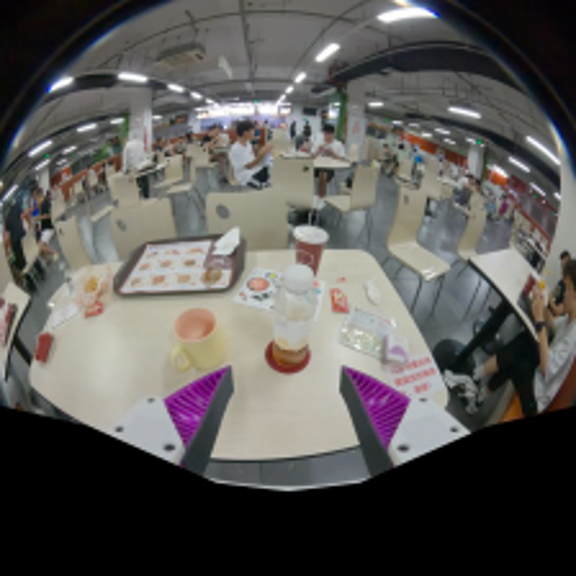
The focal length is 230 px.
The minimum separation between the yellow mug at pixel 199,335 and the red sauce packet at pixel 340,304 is 27 centimeters.
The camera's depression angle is 41°.
